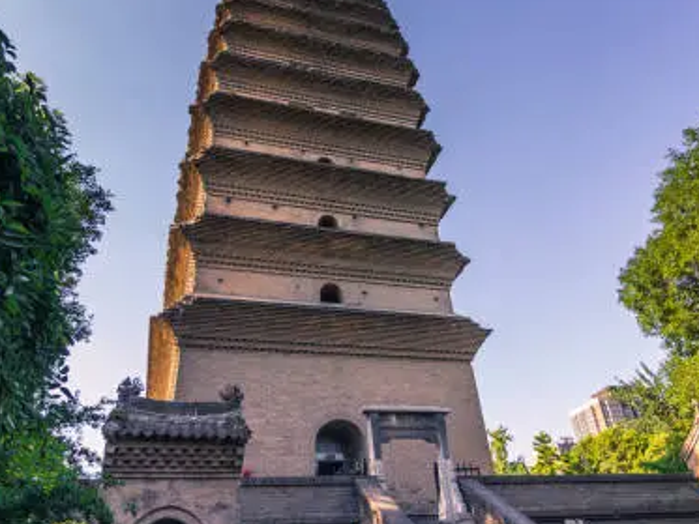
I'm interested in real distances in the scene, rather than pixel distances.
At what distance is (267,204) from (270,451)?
610cm

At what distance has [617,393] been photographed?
24.9m

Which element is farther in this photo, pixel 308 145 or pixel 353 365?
pixel 308 145

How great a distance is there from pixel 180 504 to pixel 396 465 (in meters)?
5.80

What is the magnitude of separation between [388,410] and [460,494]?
1.77 metres

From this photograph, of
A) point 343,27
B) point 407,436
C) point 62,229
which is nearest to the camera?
point 62,229

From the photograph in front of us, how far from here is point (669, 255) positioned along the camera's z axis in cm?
1588

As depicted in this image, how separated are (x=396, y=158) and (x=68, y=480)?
44.3 feet

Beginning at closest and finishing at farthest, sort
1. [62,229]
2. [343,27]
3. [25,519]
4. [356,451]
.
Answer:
[62,229] → [25,519] → [356,451] → [343,27]

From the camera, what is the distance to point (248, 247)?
14454 mm

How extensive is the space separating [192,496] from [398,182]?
10.7m

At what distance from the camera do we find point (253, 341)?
43.4 ft

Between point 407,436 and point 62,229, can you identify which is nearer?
point 62,229

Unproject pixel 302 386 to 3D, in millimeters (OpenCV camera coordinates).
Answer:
(-966, 2576, 13187)

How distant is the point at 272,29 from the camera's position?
746 inches

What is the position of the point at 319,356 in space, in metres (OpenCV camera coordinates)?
(-0.64, 2.03, 13.67)

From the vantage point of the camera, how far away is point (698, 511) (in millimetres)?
10981

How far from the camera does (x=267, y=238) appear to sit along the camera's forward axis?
14.5 m

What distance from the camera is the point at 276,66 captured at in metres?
18.0

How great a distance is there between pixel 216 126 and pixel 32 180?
12.9m

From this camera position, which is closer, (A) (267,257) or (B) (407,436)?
(B) (407,436)

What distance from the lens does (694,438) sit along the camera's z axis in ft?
39.0

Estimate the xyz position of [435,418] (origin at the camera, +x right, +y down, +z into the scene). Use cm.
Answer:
(152, 273, 1106)
